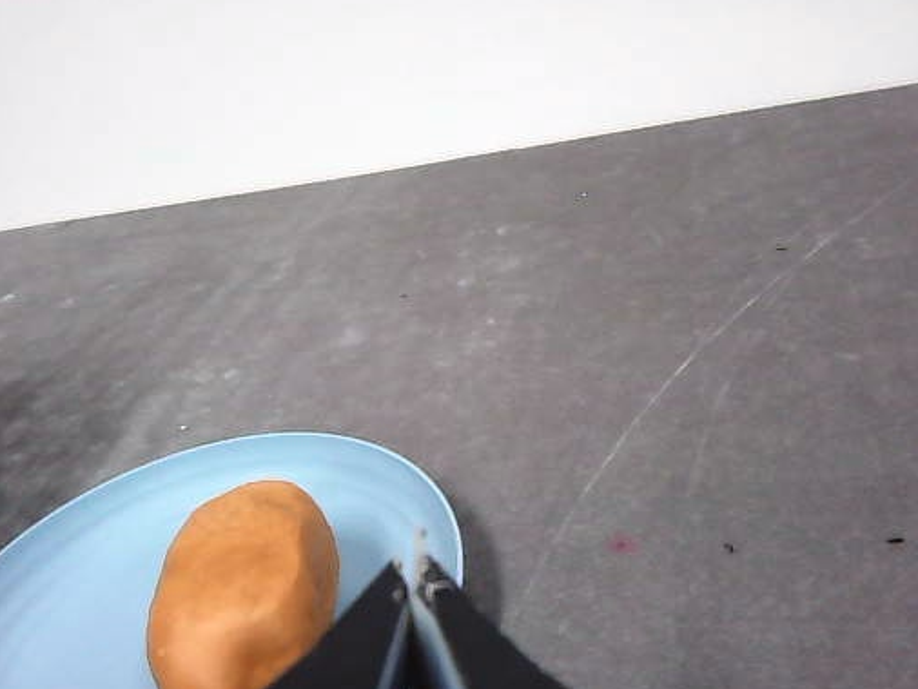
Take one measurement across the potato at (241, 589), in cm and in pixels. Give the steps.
True size: about 7.5 cm
Opposite edges: (149, 664), (326, 522)
Size in the image = sqrt((326 - 149)^2 + (664 - 522)^2) = 227 px
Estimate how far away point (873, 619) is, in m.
0.253
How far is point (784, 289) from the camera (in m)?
0.430
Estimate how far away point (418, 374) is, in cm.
44.0
